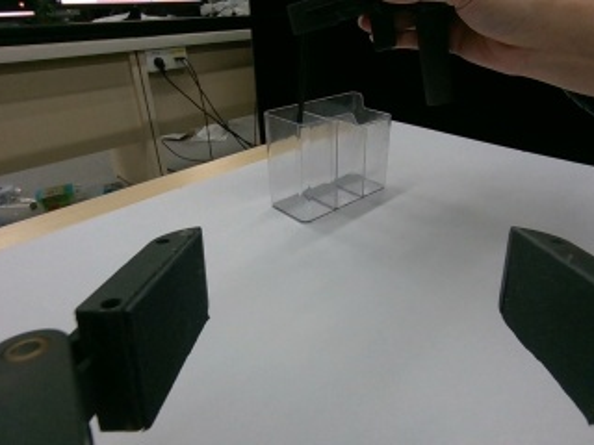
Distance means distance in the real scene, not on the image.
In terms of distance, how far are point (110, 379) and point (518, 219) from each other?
0.416 metres

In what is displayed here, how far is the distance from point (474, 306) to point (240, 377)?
6.83 inches

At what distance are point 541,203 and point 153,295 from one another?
18.00 inches

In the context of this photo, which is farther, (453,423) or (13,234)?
(13,234)

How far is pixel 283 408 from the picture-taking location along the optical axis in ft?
0.745

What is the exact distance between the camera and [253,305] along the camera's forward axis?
303 mm

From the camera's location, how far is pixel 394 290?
12.20 inches

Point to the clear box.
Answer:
(329, 154)

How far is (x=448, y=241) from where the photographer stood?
36.4 centimetres

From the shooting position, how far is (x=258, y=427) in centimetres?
21.8

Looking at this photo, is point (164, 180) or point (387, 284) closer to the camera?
point (387, 284)

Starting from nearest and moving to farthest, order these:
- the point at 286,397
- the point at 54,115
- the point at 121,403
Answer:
1. the point at 121,403
2. the point at 286,397
3. the point at 54,115

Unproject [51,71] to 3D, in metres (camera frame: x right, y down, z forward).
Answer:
(-0.818, -0.505, 1.390)

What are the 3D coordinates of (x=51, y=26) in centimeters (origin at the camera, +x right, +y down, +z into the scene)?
(-58.9, -47.1, 100.1)

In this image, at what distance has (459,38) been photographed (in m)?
0.318

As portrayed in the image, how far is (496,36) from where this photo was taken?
10.70 inches

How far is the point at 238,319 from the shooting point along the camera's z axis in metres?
0.290

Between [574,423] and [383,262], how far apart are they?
0.172 metres
